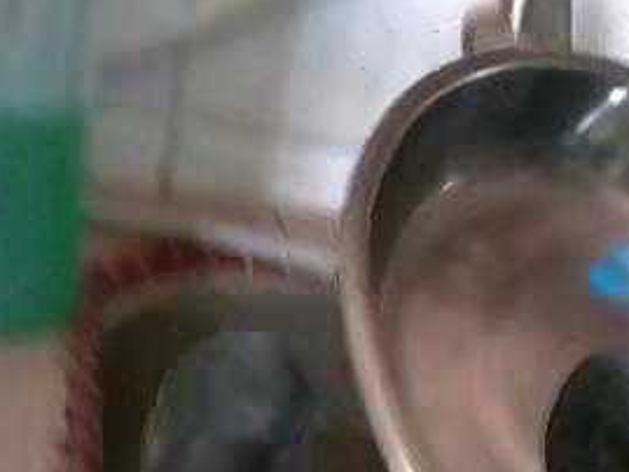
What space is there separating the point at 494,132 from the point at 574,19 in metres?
0.309

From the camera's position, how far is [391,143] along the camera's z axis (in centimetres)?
20.1

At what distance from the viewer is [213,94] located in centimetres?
48.6

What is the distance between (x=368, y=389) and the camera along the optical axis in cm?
15.5

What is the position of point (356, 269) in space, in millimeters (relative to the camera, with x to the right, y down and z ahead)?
(8, 7, 176)

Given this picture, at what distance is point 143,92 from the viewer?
47.9 cm

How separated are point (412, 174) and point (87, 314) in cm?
18.8

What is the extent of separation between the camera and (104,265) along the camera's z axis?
40.1 cm

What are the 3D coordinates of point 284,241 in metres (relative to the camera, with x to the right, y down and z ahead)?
(-0.015, 0.004, 0.442)

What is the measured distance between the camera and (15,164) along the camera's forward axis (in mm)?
300

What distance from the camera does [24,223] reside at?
1.015 feet

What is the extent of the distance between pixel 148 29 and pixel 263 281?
0.135 m

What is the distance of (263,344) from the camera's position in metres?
0.098

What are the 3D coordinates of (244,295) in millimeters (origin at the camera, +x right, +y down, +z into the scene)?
(-33, 28, 434)

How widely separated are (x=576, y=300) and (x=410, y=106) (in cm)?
5.9

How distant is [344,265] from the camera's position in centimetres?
17.7
